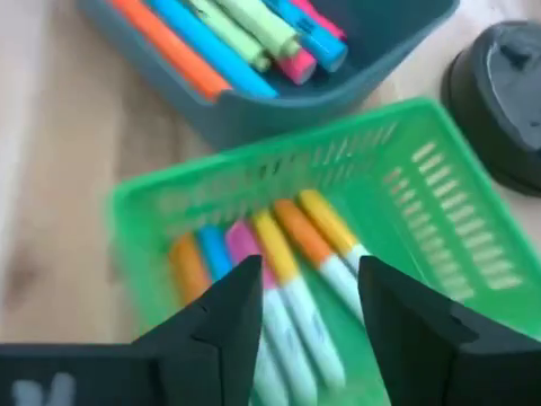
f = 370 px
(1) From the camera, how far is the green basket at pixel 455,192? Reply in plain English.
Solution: Measured from the camera, the green basket at pixel 455,192 is 17.6 centimeters away.
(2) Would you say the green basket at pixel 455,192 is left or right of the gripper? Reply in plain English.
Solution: To reach the green basket at pixel 455,192, the hand has to go right.
